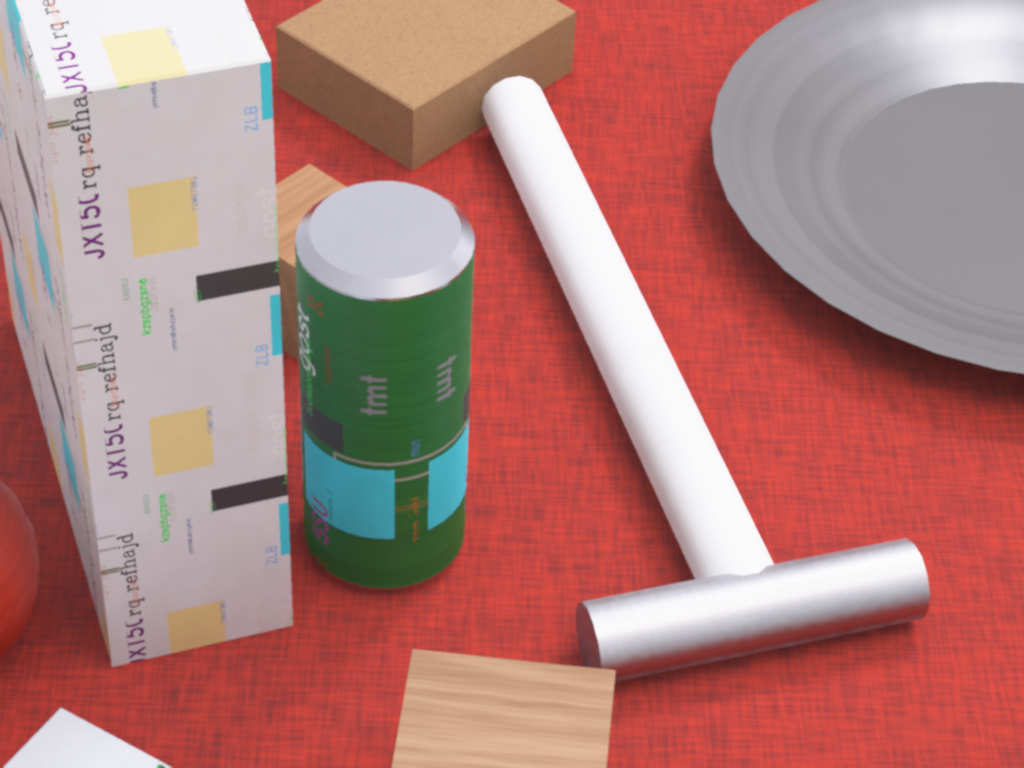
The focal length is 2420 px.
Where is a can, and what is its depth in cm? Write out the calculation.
Position in the image: (384, 381)
Opposite edges: (300, 385), (469, 385)
Apparent size = 469 - 300 = 169 px
Real size ≈ 5.2 cm
Depth = focal length × real size / apparent size = 2420 × 5.2 / 169 = 74.5 cm
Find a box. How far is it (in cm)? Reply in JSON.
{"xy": [152, 305], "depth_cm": 66.5}
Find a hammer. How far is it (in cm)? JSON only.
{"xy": [679, 455], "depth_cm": 80.4}
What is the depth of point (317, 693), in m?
0.756
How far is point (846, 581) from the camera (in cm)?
76.4
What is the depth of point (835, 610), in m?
0.763
